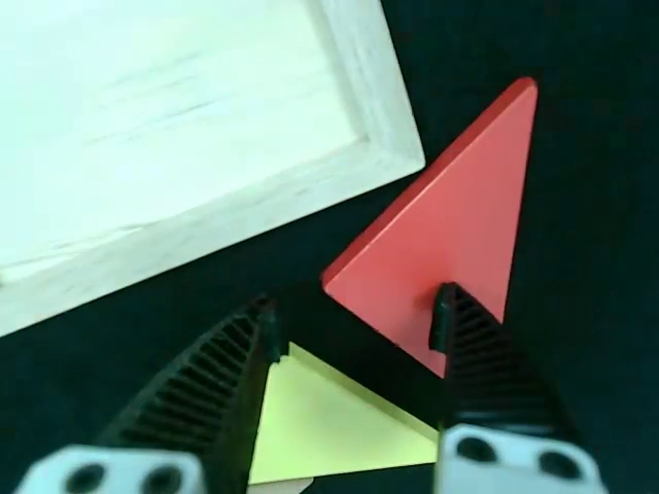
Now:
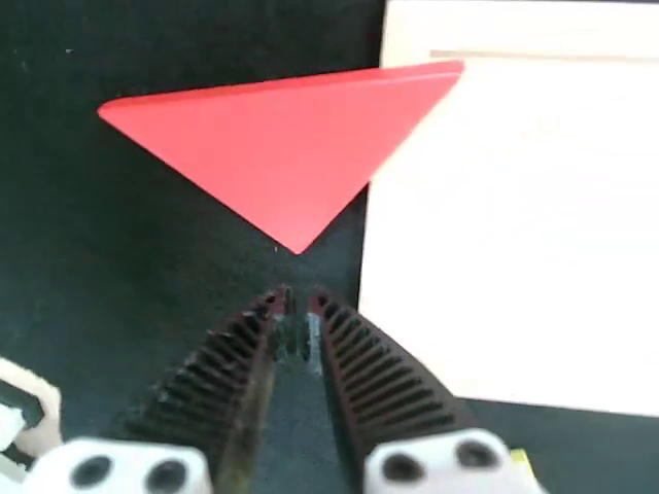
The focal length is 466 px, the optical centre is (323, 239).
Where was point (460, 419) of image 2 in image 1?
on the gripper
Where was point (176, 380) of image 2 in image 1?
on the gripper
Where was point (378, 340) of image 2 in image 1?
on the gripper
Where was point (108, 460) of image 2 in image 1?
on the gripper
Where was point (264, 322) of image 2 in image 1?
on the gripper
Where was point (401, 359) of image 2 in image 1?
on the gripper
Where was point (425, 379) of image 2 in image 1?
on the gripper
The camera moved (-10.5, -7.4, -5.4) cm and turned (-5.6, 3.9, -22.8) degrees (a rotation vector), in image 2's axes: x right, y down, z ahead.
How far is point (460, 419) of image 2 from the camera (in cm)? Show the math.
In image 1: it moves with the camera, so can't triangulate
Depth ≈ 8.6 cm
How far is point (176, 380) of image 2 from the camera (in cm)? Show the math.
In image 1: it moves with the camera, so can't triangulate
Depth ≈ 9.5 cm
